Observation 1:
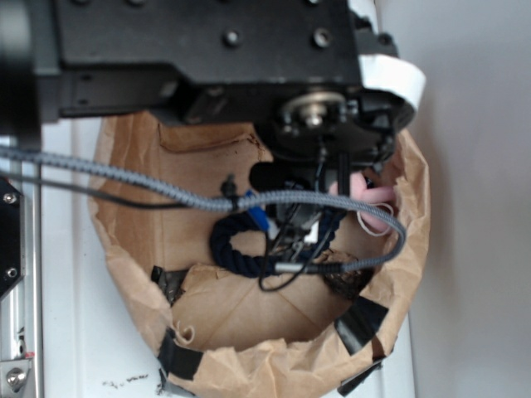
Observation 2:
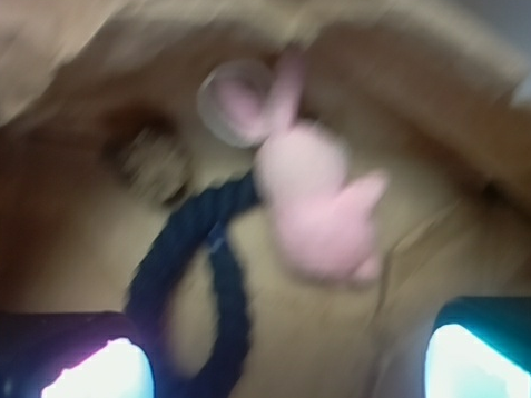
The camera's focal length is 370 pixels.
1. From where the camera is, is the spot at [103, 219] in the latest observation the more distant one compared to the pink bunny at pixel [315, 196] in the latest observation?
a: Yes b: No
a
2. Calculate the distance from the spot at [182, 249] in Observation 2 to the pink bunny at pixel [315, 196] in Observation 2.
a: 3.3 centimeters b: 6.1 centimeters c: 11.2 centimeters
b
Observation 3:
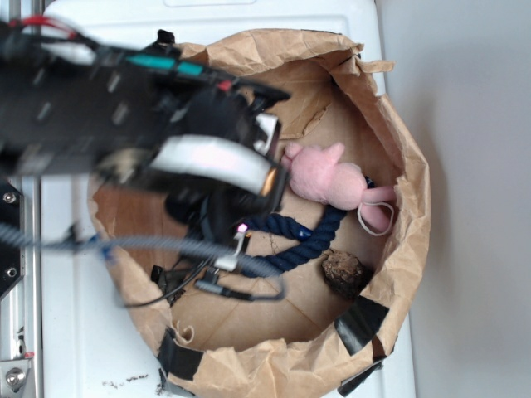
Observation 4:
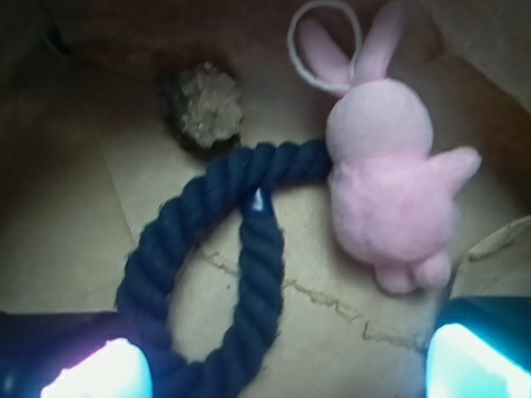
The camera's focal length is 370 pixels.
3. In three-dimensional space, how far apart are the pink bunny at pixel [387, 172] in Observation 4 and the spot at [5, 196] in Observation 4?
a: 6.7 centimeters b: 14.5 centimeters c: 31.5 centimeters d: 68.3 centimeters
b
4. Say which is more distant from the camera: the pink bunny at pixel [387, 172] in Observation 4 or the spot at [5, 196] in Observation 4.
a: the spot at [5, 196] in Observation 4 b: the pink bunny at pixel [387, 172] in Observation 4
a
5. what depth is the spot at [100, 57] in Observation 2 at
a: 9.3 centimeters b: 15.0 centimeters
a
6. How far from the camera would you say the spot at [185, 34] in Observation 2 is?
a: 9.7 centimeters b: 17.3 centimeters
a
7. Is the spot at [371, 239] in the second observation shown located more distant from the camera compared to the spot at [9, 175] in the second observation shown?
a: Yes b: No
b
